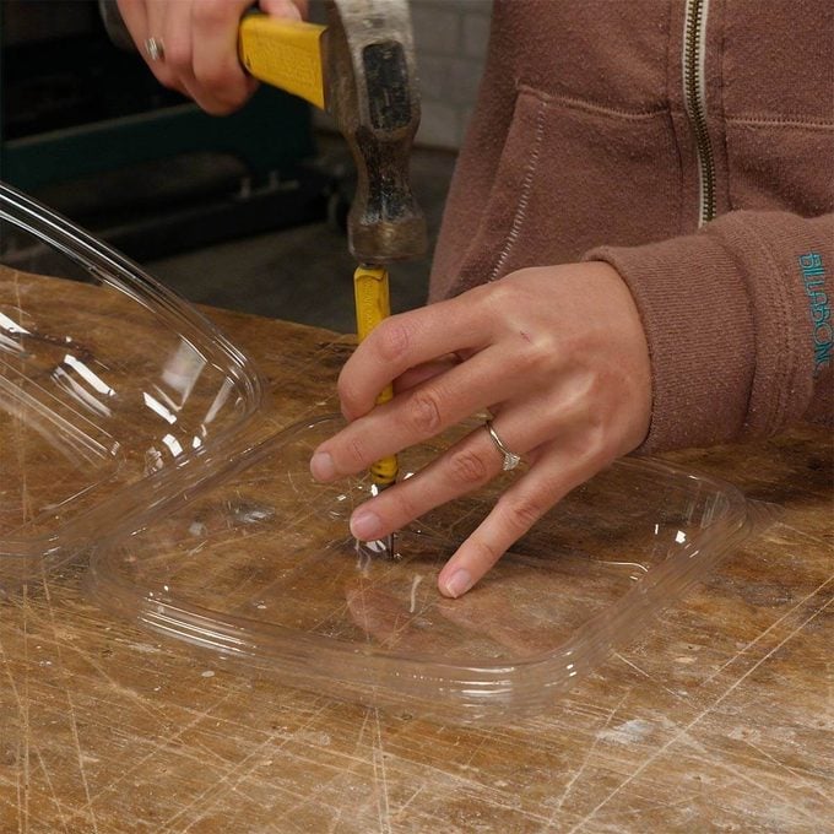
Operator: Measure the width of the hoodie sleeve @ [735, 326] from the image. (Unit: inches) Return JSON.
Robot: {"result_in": 3.7}
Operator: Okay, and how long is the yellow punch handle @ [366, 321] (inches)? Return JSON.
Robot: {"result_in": 3.0}
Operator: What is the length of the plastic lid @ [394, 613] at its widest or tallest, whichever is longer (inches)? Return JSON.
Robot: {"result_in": 8.8}
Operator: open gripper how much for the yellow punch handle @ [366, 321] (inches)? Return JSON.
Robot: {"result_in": 0.5}
